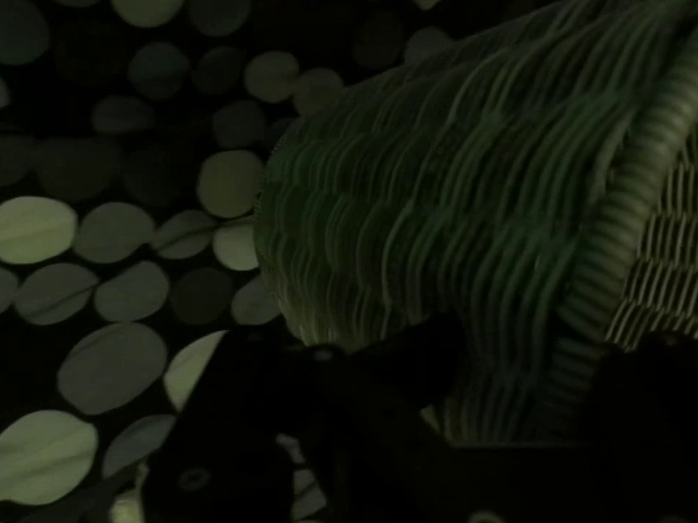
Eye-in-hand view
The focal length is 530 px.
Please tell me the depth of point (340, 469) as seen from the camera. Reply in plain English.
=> The distance from the camera to point (340, 469) is 4.3 inches.
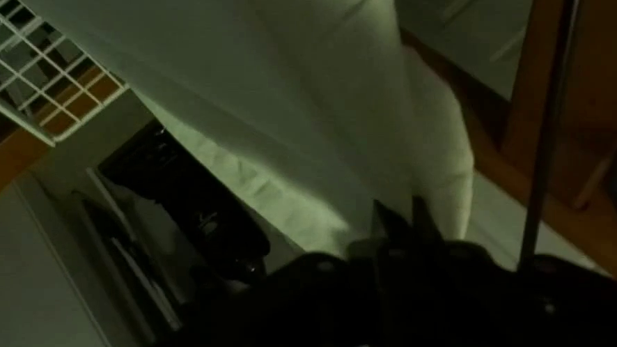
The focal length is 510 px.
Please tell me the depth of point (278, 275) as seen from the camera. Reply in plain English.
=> The distance from the camera to point (278, 275) is 4.5 inches.
